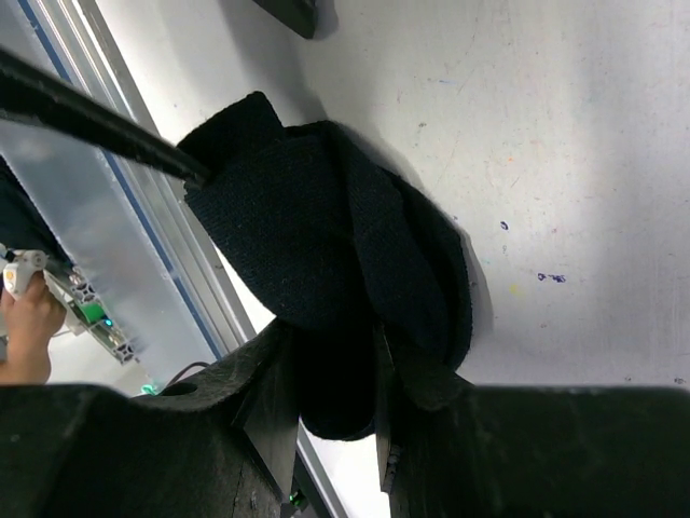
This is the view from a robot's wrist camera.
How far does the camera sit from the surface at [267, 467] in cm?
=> 8.0 cm
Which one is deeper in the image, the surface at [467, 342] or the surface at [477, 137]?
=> The surface at [467, 342]
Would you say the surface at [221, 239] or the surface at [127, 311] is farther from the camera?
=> The surface at [127, 311]
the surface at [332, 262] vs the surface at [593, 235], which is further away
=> The surface at [332, 262]
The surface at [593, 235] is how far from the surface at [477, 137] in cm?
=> 3.2 cm
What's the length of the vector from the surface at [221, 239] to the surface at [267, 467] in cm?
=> 5.6 cm
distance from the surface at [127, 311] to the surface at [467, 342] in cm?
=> 51.7 cm
